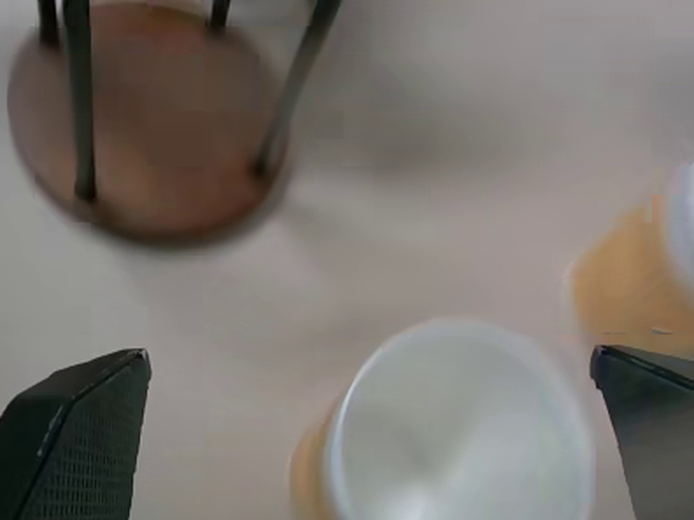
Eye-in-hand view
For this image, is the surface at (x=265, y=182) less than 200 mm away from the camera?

nope

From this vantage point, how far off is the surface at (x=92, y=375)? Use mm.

Its depth is about 83 mm.

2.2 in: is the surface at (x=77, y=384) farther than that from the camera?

yep

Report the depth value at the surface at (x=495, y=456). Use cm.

The surface at (x=495, y=456) sits about 24.0 cm away.

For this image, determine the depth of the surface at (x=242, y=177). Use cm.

That's 27.1 cm.

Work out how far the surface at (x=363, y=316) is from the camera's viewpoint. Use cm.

Around 27.7 cm.

